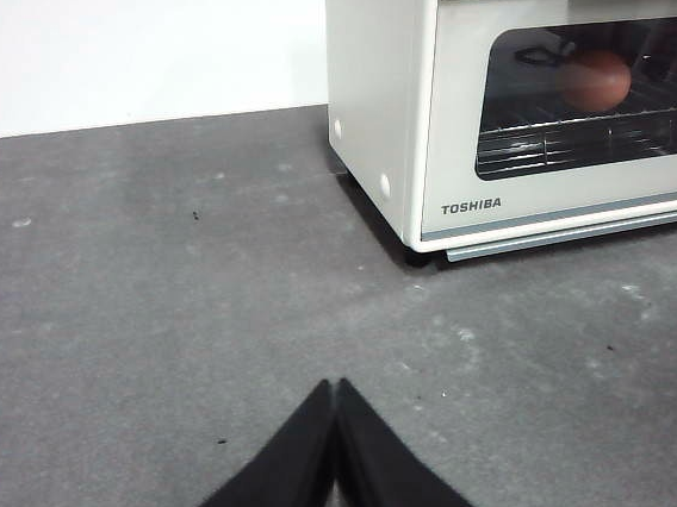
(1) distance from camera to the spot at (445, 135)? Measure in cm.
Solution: 31.8 cm
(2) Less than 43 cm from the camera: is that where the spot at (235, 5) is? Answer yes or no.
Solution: no
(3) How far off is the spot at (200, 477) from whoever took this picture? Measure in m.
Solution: 0.244 m
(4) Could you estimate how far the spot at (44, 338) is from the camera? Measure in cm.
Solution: 32.9 cm
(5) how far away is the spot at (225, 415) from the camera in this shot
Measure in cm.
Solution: 27.5 cm
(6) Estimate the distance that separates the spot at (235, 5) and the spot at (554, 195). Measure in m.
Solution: 0.462 m
